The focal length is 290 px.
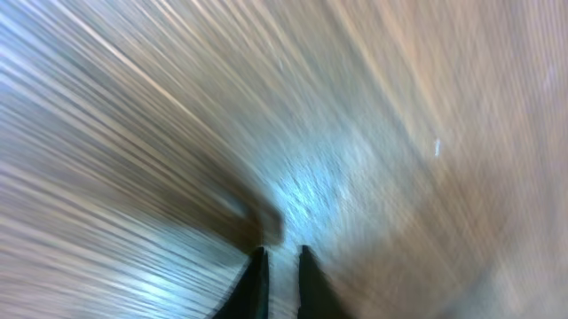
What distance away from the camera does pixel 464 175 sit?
0.129m

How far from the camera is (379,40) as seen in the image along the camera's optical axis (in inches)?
3.35

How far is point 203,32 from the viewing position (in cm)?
6.6

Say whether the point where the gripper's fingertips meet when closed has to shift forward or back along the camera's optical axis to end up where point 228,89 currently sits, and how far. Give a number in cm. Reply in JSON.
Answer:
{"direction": "back", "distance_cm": 2.1}

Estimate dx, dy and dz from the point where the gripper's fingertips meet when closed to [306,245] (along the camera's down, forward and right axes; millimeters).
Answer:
(-2, 12, 9)

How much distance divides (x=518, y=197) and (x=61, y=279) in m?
0.207

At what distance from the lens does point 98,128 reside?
6.6cm

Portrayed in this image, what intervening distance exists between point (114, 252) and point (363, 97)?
86mm

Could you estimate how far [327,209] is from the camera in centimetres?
10.4

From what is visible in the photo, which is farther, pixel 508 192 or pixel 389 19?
pixel 508 192

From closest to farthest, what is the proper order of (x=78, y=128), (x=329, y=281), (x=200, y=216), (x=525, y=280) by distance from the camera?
(x=78, y=128) < (x=200, y=216) < (x=329, y=281) < (x=525, y=280)

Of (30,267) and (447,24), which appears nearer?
(30,267)

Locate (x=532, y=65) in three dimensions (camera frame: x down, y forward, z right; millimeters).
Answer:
(-39, 117, 102)

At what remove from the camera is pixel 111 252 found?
0.079 meters

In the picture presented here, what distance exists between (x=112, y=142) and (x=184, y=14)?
0.112ft

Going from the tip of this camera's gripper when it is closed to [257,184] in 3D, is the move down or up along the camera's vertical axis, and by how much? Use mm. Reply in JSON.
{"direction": "up", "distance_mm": 26}

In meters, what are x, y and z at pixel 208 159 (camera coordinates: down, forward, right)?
(0.000, 0.079, -0.021)

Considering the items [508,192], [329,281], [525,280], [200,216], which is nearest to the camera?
[200,216]

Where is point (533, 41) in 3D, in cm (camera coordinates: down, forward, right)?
(-4.7, 11.2, 9.7)

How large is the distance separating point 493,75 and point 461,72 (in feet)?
0.061

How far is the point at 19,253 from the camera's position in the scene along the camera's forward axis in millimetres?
70

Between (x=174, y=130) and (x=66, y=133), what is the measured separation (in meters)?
0.023

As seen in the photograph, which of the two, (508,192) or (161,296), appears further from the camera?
(508,192)

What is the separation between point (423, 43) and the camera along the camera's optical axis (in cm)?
9.2

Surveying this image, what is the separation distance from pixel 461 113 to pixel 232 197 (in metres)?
0.094

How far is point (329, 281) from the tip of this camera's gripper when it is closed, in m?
0.038

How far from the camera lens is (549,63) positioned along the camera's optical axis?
0.397 feet
